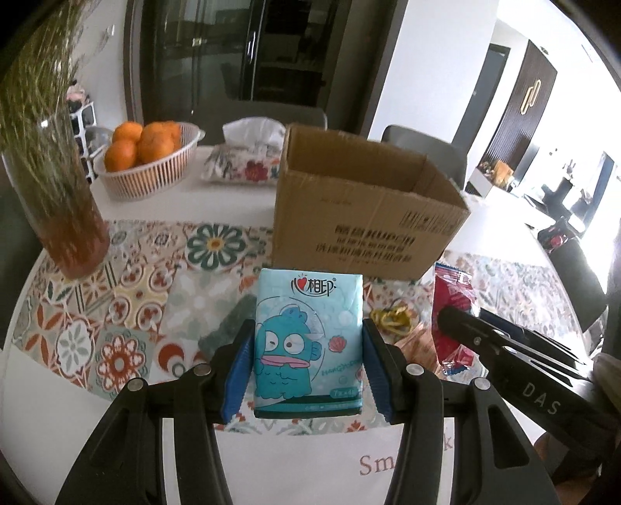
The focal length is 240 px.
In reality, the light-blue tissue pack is 0.05 meters wide.
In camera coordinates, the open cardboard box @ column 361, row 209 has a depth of 0.24 meters.
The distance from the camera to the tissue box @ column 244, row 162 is 0.41 meters.
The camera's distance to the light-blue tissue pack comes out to 0.10 meters.
